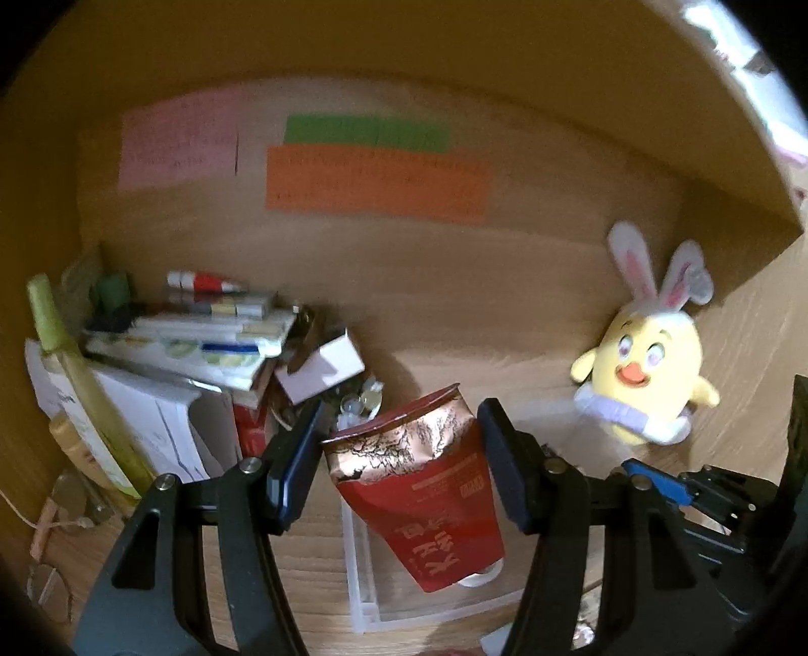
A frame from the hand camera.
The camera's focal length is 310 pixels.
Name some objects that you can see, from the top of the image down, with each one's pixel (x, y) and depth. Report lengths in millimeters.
1. green sticky note: [368, 130]; 230 mm
2. orange sticky note: [339, 179]; 249 mm
3. red white marker: [189, 281]; 252 mm
4. book: [253, 305]; 247 mm
5. book: [269, 333]; 213 mm
6. blue pen: [214, 347]; 191 mm
7. book: [186, 359]; 177 mm
8. white small box: [339, 360]; 254 mm
9. yellow chick plush toy: [641, 381]; 274 mm
10. book: [252, 398]; 218 mm
11. white paper stack: [190, 434]; 151 mm

